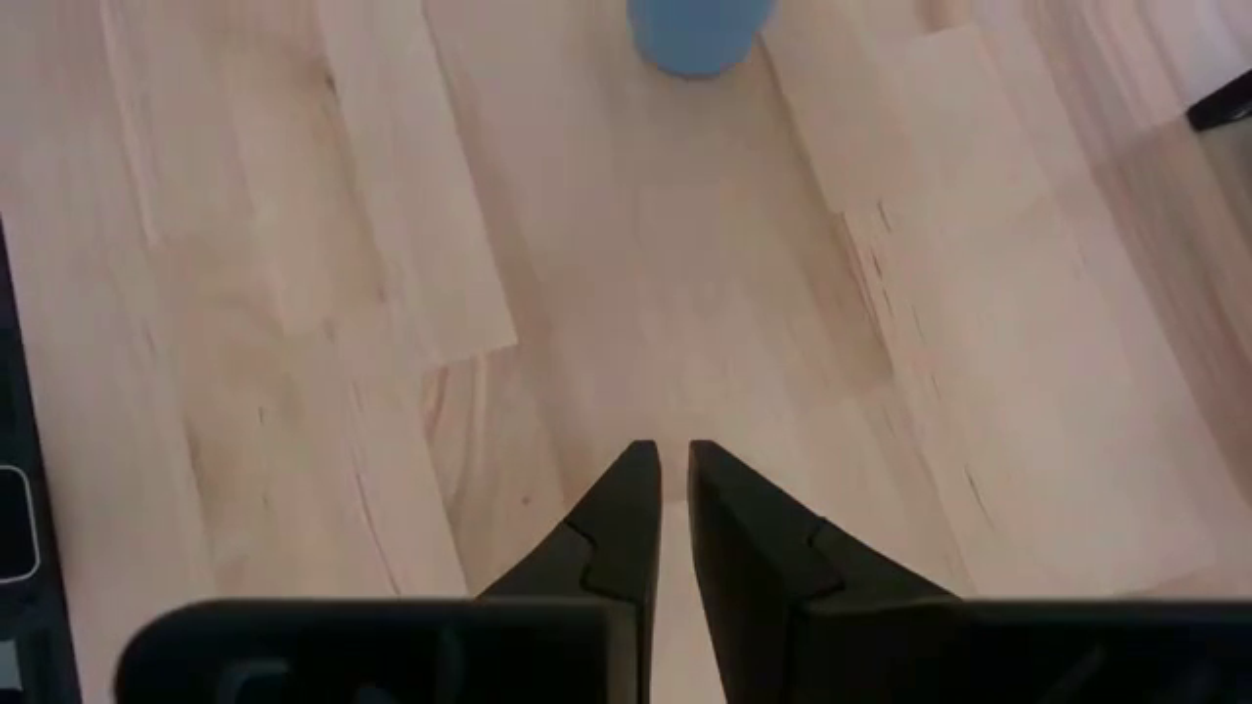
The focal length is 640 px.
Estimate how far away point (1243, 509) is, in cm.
24.4
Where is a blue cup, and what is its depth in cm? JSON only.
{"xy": [693, 32], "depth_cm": 24.5}
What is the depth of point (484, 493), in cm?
24.7
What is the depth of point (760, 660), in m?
0.074
